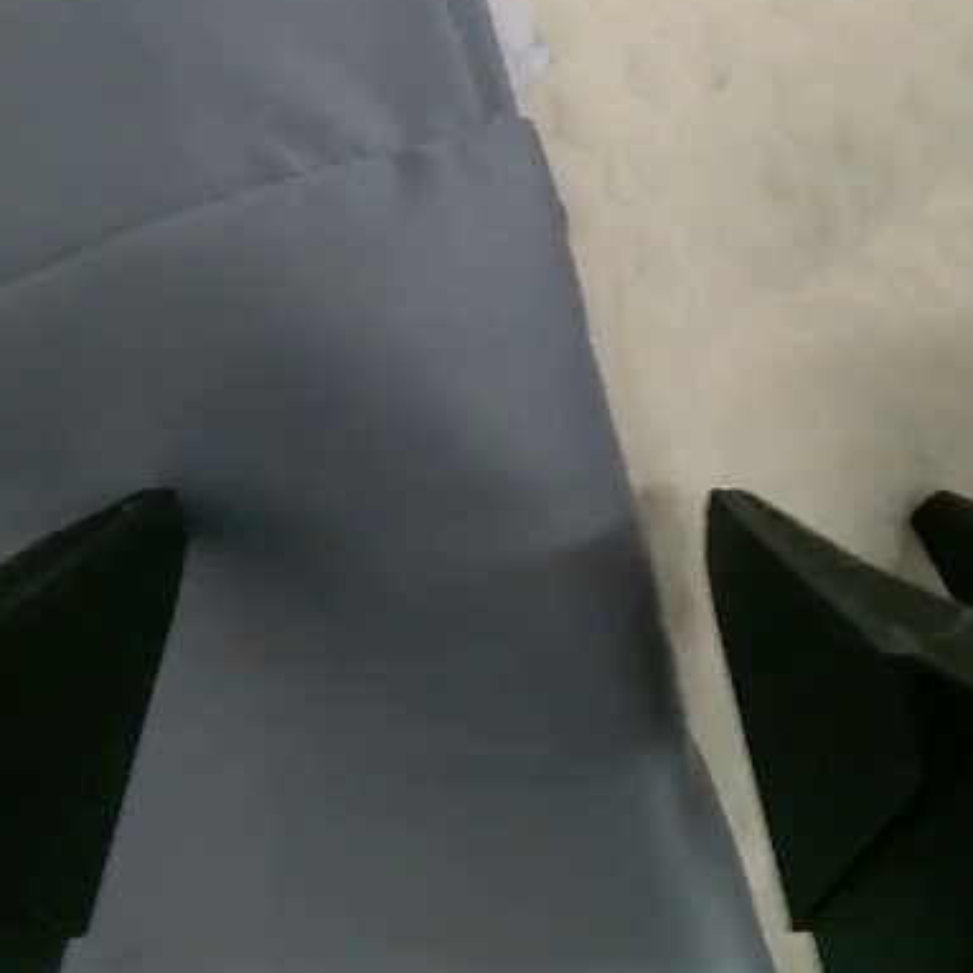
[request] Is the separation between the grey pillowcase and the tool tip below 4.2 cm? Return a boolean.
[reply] false
